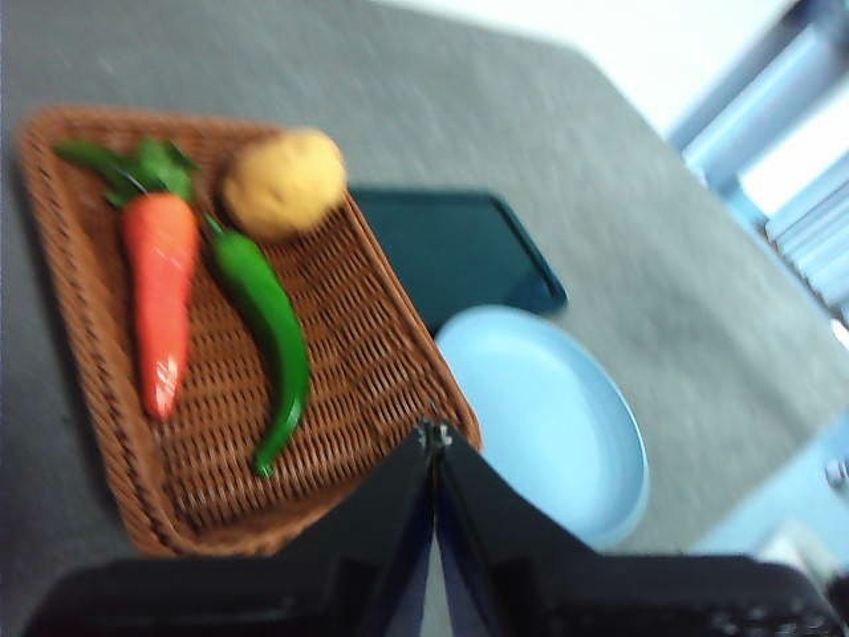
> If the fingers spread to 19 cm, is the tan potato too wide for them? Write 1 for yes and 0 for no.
0
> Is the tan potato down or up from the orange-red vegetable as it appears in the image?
up
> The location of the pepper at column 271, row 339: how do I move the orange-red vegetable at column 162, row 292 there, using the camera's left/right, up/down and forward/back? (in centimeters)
right: 5.5 cm / down: 2.7 cm / forward: 2.3 cm
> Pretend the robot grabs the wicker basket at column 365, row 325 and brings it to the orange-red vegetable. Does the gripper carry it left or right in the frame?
left
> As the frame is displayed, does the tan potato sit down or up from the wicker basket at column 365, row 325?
up
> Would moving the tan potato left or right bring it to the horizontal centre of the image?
right
